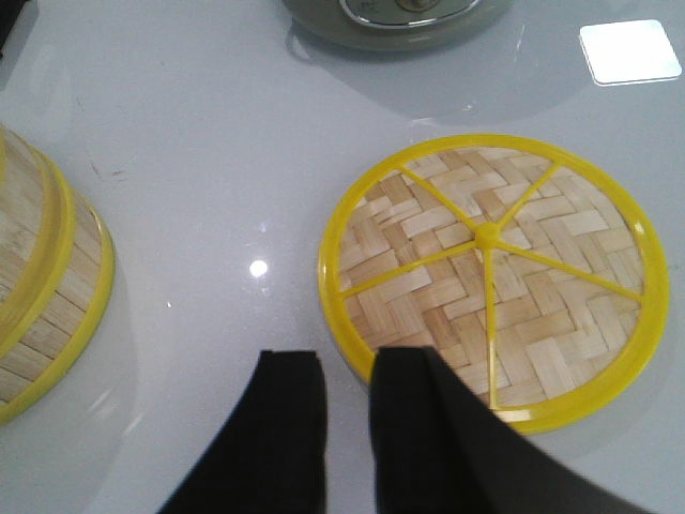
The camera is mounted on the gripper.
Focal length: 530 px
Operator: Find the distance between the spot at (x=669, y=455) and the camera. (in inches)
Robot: 11.7 in
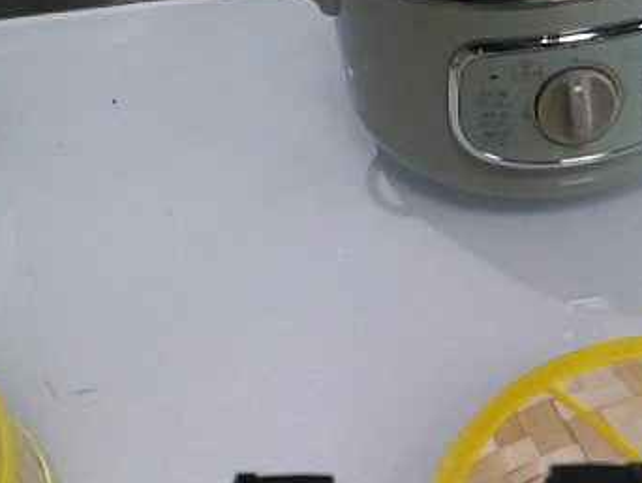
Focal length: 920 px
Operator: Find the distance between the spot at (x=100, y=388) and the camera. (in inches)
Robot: 19.6 in
